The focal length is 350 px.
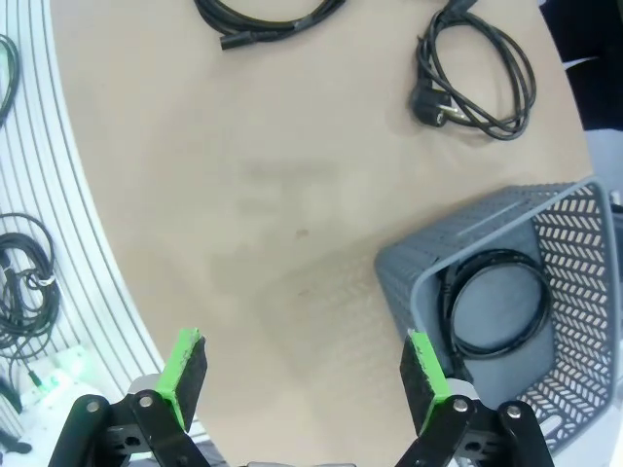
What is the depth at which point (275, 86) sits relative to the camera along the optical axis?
31.9 cm

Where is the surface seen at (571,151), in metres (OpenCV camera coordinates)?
(0.339, -0.118, 0.363)

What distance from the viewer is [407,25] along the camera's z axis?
32.1cm

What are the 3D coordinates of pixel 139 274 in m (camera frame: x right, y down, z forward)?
(-0.177, 0.034, 0.333)

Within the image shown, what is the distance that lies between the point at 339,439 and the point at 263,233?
0.267 m

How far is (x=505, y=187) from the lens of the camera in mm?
359

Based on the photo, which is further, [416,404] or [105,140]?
[105,140]

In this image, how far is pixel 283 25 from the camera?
0.298 metres

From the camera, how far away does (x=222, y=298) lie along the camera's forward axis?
0.345 m

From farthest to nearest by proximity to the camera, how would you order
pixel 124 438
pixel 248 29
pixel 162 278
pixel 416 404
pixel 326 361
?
pixel 326 361 → pixel 162 278 → pixel 248 29 → pixel 416 404 → pixel 124 438

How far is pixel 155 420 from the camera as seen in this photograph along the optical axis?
0.268ft

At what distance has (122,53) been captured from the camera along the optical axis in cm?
29.5

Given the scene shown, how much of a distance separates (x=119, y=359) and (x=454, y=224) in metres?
0.518

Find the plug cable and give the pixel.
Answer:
(478, 73)

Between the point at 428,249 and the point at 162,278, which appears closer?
the point at 428,249

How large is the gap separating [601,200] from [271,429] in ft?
1.402

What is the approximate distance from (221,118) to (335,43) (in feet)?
0.450

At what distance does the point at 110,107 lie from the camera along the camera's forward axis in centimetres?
30.3
